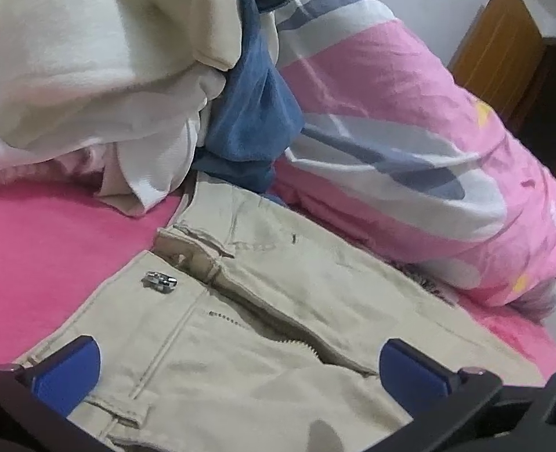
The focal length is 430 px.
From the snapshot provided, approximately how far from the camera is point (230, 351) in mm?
188

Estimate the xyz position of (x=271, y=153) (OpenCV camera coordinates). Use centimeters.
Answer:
(-0.6, -7.4, 43.6)

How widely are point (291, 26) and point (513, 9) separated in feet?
9.24

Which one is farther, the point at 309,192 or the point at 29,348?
the point at 309,192

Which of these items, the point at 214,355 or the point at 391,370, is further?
the point at 214,355

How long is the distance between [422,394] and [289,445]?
0.216ft

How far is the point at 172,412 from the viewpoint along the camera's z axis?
0.464 ft

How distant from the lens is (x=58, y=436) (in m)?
0.07

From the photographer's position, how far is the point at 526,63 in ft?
8.45

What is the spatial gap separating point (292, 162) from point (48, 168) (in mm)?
301

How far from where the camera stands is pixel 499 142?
620 millimetres

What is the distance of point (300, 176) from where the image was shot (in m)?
0.51

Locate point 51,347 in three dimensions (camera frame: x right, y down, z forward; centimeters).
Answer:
(-8.3, 4.5, 14.0)

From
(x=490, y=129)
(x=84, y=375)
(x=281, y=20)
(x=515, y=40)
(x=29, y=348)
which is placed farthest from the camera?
(x=515, y=40)

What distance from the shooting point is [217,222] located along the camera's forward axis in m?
0.34

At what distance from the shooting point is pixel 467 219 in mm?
531

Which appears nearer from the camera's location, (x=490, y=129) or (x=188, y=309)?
(x=188, y=309)

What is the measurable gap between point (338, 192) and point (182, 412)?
40.0 cm

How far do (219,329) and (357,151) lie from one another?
34.2cm

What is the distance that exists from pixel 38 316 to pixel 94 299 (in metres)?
0.03

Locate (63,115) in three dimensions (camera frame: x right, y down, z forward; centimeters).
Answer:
(-12.7, -6.7, 23.0)

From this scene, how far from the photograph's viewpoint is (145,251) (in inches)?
9.54

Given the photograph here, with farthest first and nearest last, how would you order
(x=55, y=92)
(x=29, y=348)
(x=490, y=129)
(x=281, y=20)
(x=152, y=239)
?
(x=490, y=129), (x=281, y=20), (x=152, y=239), (x=55, y=92), (x=29, y=348)
